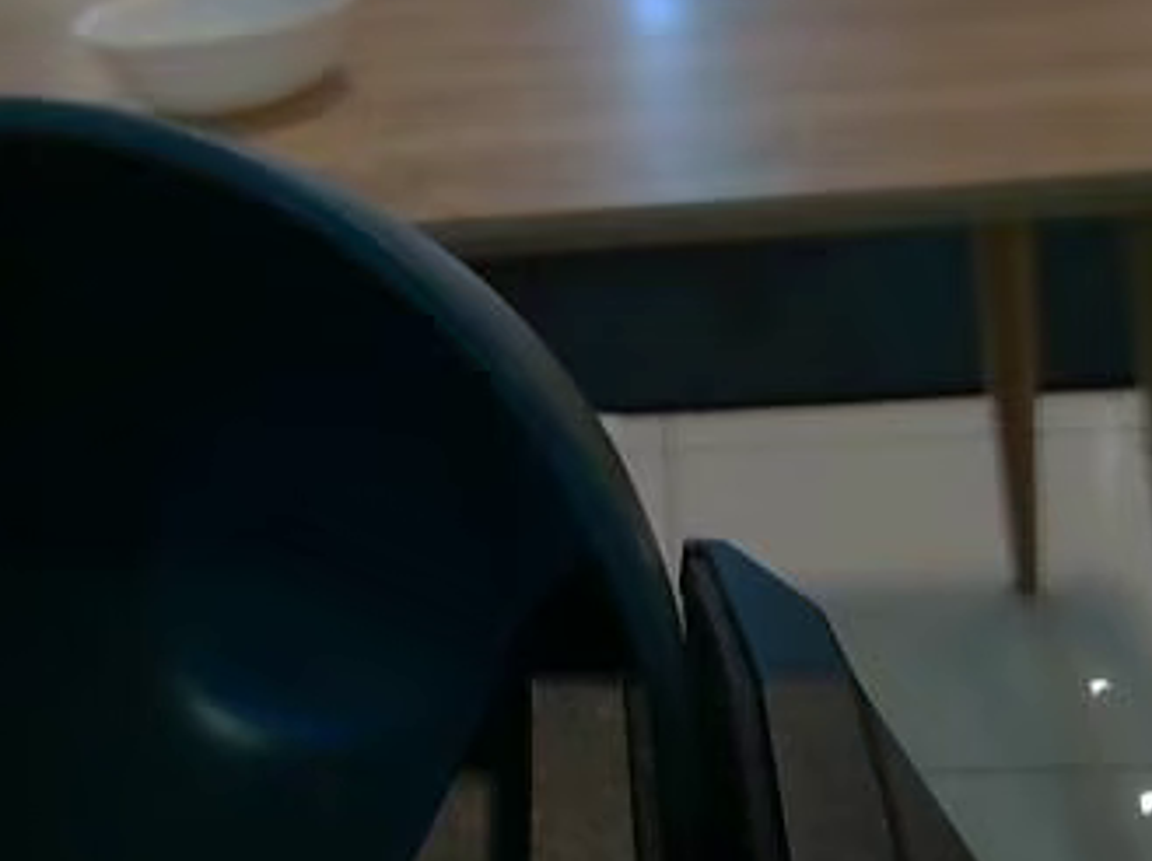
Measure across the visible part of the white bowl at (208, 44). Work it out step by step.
Real size ~ 12.6 cm
Opposite edges: (111, 60), (346, 23)
Size in the image = sqrt((346 - 111)**2 + (60 - 23)**2) = 238 px
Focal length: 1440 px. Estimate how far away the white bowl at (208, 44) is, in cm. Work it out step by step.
Distance from the camera = focal length * real size / size in the image = 1440 * 12.6 / 238 = 76.2 cm
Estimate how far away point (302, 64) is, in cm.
77.2
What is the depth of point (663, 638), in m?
0.08
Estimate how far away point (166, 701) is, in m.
0.15
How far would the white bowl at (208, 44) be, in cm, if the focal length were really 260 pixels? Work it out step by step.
Distance from the camera = focal length * real size / size in the image = 260 * 12.6 / 238 = 13.8 cm
